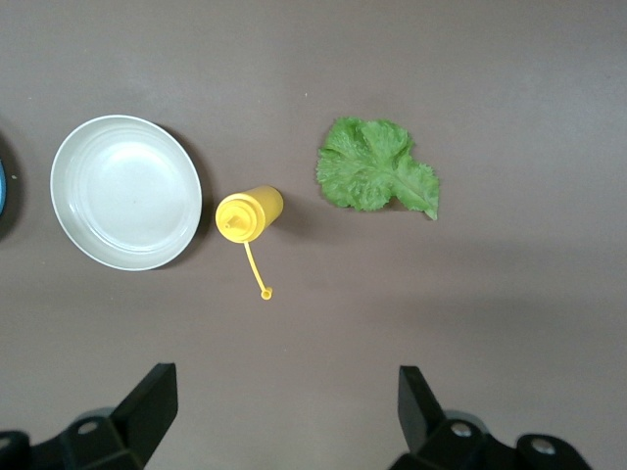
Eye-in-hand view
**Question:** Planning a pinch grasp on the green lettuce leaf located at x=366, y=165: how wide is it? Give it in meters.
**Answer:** Somewhere near 0.141 meters.

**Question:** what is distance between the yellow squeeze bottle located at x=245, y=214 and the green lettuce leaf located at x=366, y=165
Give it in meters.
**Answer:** Estimated: 0.188 meters.

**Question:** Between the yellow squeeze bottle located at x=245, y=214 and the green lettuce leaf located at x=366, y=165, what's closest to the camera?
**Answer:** That would be the yellow squeeze bottle.

